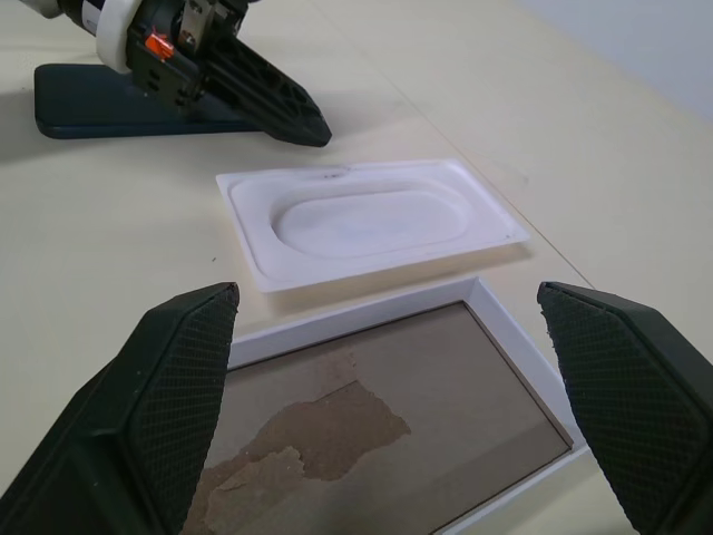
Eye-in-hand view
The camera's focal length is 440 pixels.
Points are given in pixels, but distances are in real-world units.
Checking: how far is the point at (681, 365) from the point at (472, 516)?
11.7 centimeters
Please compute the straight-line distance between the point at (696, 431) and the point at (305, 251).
18.5 centimeters
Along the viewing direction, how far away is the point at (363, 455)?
16.1 centimeters
